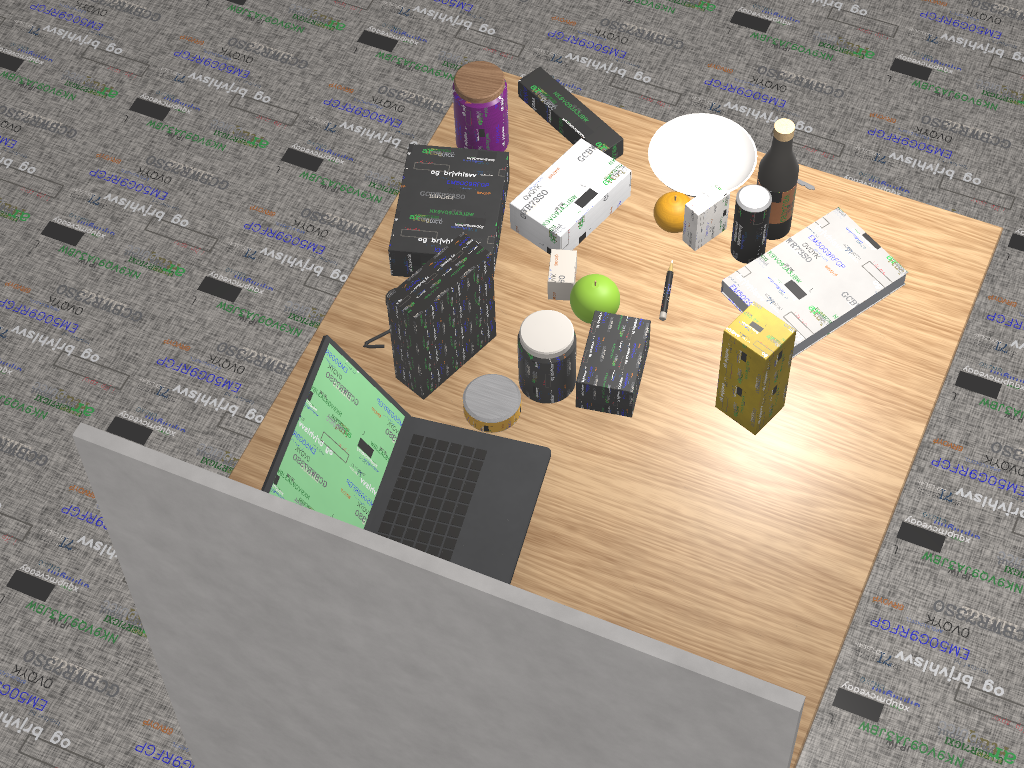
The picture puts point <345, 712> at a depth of 2.81 meters.
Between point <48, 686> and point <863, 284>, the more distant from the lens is point <48, 686>.
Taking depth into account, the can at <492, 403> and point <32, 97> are 1.86 meters apart.
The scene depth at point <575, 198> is 3.15 meters.
